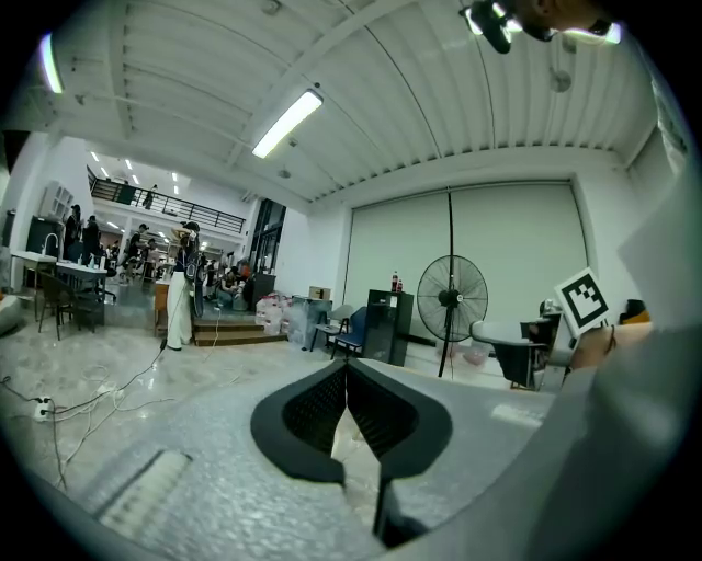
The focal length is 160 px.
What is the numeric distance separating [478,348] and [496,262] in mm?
1022

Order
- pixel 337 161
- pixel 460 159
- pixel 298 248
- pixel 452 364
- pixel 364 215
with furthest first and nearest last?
pixel 298 248 → pixel 364 215 → pixel 337 161 → pixel 460 159 → pixel 452 364

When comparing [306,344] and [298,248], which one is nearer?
[306,344]

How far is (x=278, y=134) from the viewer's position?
1356mm

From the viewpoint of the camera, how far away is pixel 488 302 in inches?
61.92

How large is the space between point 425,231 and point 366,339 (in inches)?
65.24

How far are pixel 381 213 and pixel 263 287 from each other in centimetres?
280.1

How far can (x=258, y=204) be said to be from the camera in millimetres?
4518

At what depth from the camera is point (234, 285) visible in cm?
314.2

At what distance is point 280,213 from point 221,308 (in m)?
2.96

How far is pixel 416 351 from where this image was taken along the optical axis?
1.96 m

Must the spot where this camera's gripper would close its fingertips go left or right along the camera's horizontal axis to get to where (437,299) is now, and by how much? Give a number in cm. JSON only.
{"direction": "right", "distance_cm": 85.3}

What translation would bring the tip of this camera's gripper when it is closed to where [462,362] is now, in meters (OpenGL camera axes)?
(1.184, -0.809, -1.289)

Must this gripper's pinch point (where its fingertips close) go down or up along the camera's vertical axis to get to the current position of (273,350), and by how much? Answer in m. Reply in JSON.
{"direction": "down", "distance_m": 0.980}

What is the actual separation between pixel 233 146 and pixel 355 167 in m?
1.89

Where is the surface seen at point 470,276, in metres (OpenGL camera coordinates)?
(1.089, 0.018, -1.267)

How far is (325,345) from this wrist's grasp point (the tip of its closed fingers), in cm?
280.5

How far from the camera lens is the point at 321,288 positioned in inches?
116.12

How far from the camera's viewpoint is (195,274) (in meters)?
1.63

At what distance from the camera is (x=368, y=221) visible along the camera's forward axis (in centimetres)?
283.9

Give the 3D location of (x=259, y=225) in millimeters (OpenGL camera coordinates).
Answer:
(-2633, 1626, -4557)

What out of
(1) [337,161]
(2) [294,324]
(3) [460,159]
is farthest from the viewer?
(2) [294,324]

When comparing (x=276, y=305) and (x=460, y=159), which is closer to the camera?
(x=460, y=159)

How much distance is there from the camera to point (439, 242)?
2.03 meters

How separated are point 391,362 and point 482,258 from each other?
1.61m

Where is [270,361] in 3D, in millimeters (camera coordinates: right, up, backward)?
(-941, -1022, -1825)
